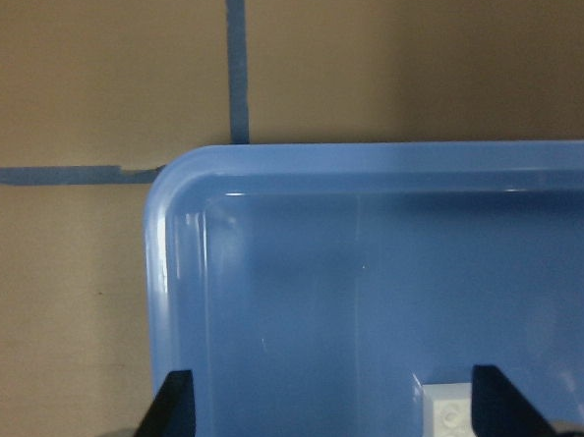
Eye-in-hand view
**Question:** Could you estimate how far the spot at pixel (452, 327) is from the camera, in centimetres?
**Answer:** 25.7 cm

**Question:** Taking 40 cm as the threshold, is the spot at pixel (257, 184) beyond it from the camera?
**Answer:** no

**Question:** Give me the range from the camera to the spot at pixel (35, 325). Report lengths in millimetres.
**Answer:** 251 mm

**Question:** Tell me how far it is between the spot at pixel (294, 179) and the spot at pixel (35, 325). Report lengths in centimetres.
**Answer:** 16.4 cm

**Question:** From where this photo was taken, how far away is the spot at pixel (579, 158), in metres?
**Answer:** 0.222 m

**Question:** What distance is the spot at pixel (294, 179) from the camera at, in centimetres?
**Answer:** 22.8 cm

